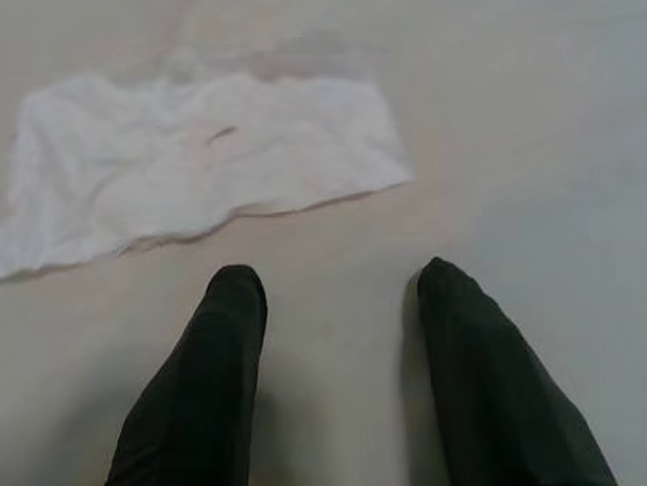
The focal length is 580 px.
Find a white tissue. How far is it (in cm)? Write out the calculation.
Pixel: (190, 166)
Endpoints: (8, 186), (384, 98)
Span in pixels = √((384 − 8)² + (186 − 98)²) = 386 px
Physical span ≈ 8.2 cm
Depth = focal length × physical span ÷ span in pixels = 580 × 8.2 ÷ 386 = 12.3 cm
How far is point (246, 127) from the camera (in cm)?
12.5
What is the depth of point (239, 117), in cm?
12.7
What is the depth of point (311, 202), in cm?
11.3
